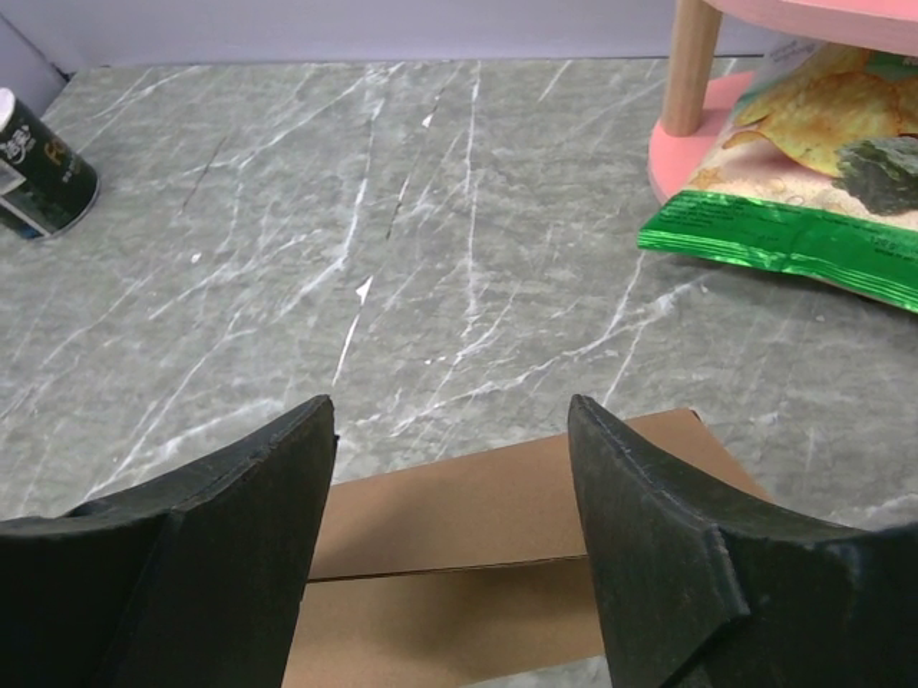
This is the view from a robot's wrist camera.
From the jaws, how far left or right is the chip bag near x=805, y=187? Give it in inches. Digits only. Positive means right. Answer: 7.7
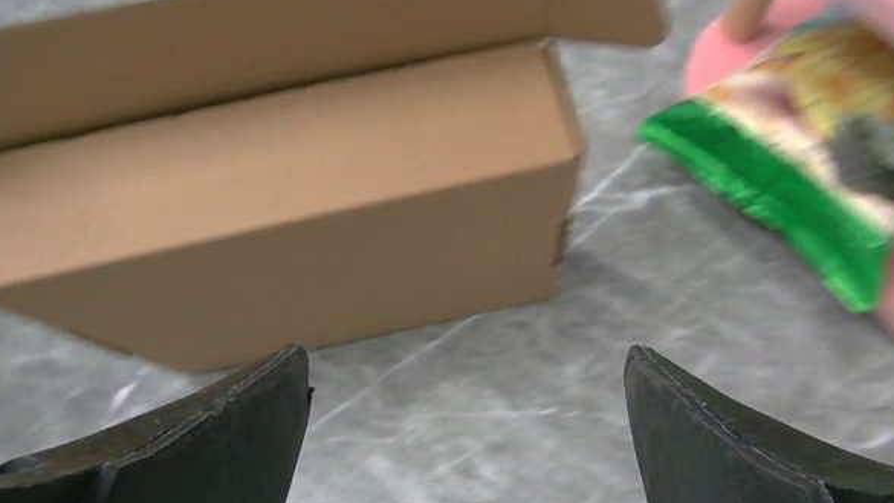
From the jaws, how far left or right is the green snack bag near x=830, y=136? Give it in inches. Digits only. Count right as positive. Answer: 7.8
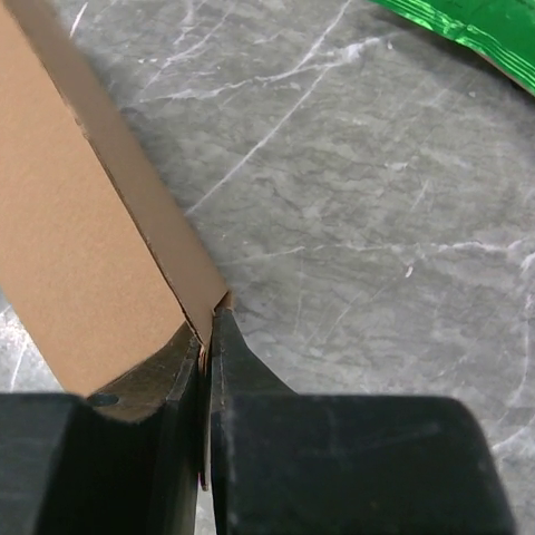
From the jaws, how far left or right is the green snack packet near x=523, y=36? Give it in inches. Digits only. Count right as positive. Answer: 7.5
